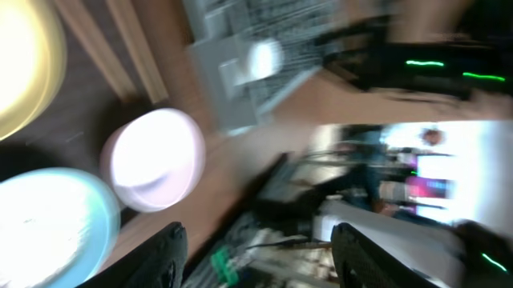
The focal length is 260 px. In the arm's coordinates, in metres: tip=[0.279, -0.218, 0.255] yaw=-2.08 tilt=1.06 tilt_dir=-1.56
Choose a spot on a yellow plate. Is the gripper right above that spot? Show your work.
Yellow plate: at (33, 46)
Where the gripper would land: (30, 181)
Error right in the image: about 0.008 m
Error up in the image: about 0.121 m
Image right, in the arm's axes = (cos(yaw), sin(yaw)) = (cos(-2.08), sin(-2.08)) = (-0.487, -0.873)
Image up, in the arm's axes = (-sin(yaw), cos(yaw)) = (0.873, -0.487)
Move = error right * image right + error up * image up = 0.008 * (-0.487, -0.873) + 0.121 * (0.873, -0.487) = (0.102, -0.066) m
Goal = tip + move = (0.279, -0.218) + (0.102, -0.066) = (0.381, -0.284) m
Length of the move = sqrt(0.102^2 + (-0.066)^2) = 0.121 m
Lined up (within 0.02 m)? 0.121 >= 0.02, so no
